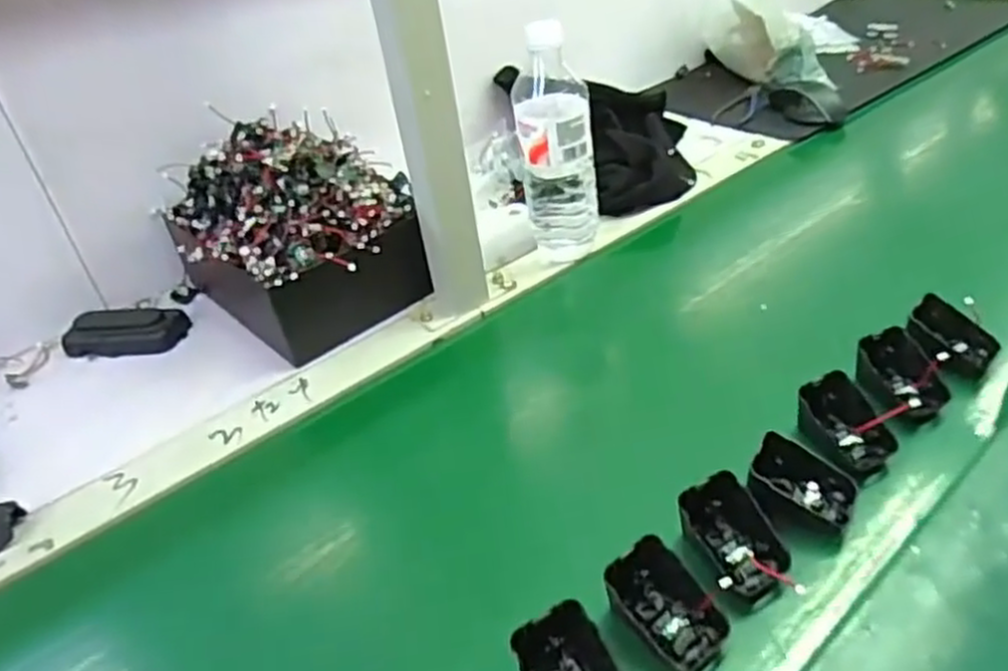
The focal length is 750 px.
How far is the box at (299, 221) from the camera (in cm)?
71.8
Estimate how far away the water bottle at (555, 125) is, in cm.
71.2
